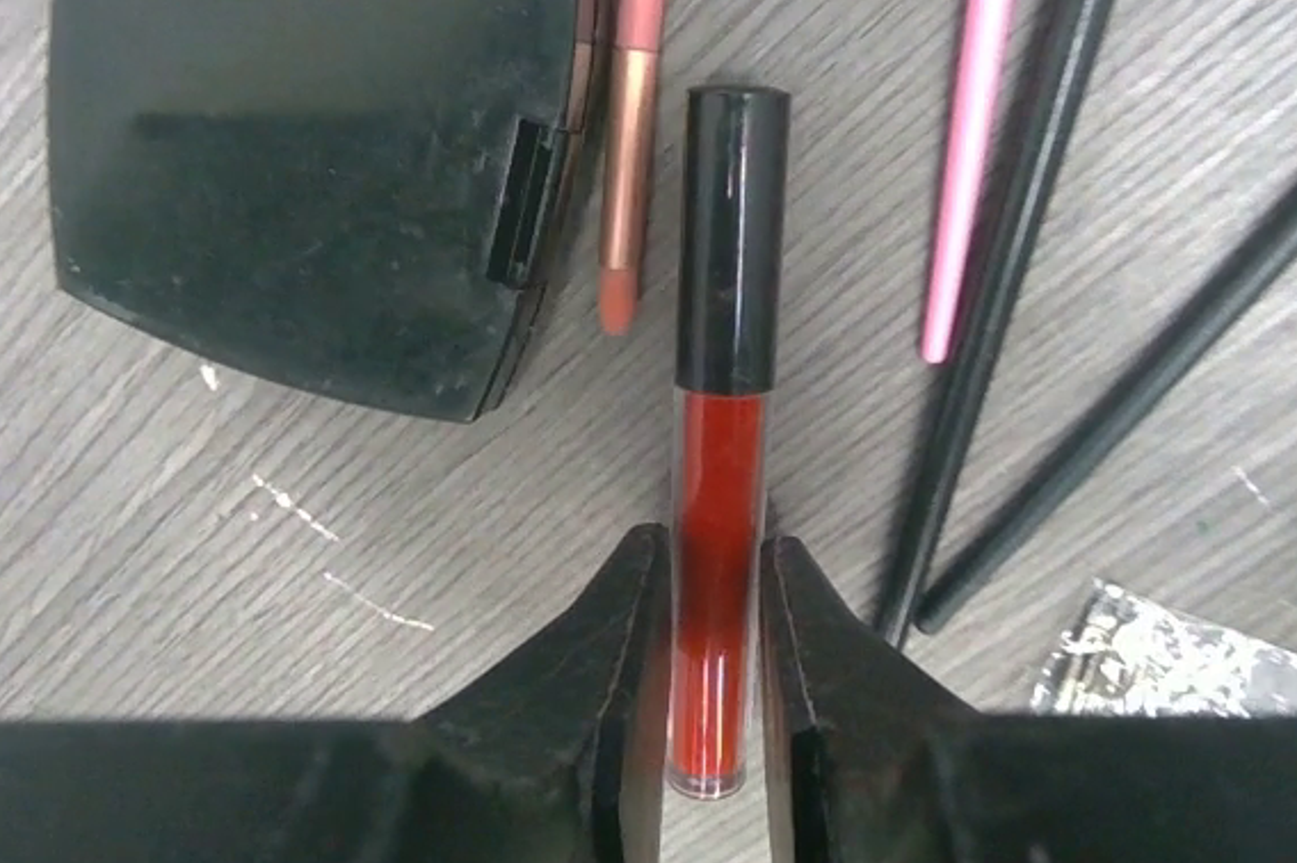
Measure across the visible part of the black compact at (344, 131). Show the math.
Physical size ≈ 6.7 cm
Edge pixels: (48, 72), (572, 177)
Size in pixels = sqrt((572 - 48)^2 + (177 - 72)^2) = 534 px
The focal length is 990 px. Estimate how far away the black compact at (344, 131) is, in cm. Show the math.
Distance = focal length * physical size / size in pixels = 990 * 6.7 / 534 = 12.4 cm
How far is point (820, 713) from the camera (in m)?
0.080
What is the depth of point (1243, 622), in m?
0.150
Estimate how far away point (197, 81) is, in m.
0.121
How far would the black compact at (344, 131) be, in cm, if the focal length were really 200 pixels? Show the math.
Distance = focal length * physical size / size in pixels = 200 * 6.7 / 534 = 2.5 cm
